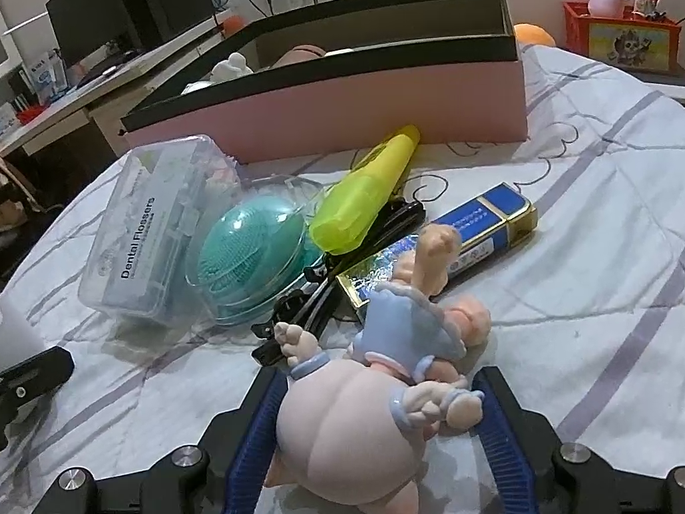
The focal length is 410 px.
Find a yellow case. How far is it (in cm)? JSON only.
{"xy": [365, 191], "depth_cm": 15.5}
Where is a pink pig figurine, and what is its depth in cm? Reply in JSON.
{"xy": [359, 437], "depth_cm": 8.5}
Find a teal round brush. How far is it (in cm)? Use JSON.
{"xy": [245, 251], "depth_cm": 15.1}
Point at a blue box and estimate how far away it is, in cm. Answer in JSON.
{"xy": [478, 224], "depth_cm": 14.6}
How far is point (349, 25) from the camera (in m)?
0.37
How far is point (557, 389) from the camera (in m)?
0.11
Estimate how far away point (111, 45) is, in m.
1.23
